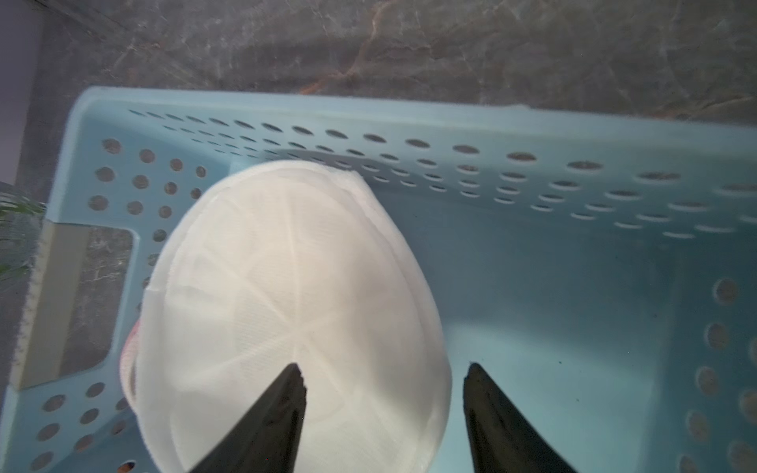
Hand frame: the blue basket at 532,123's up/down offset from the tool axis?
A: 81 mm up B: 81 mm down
A
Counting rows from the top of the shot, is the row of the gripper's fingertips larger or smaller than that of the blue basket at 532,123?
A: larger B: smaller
A
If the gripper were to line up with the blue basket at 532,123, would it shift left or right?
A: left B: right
B
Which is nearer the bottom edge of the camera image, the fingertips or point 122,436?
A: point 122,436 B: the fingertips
A
